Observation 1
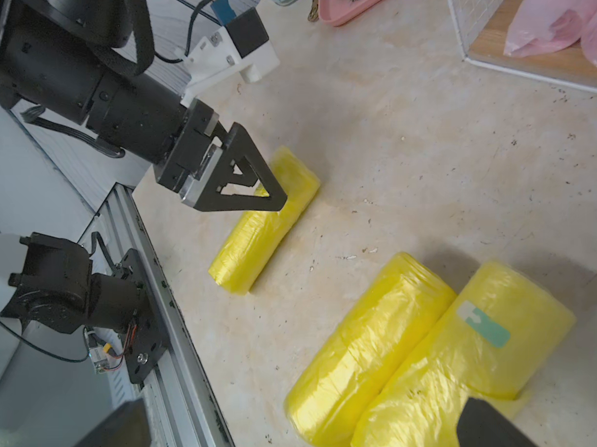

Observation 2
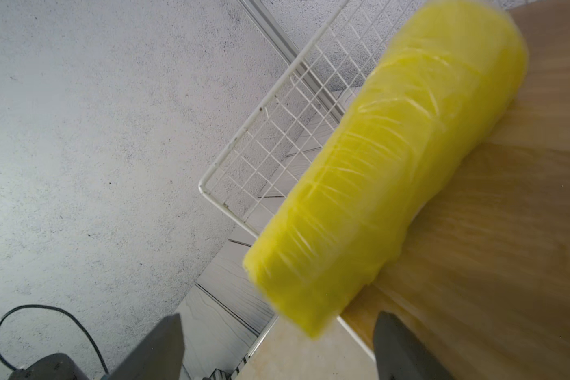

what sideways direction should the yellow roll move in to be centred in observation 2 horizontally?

left

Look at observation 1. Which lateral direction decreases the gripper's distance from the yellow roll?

right

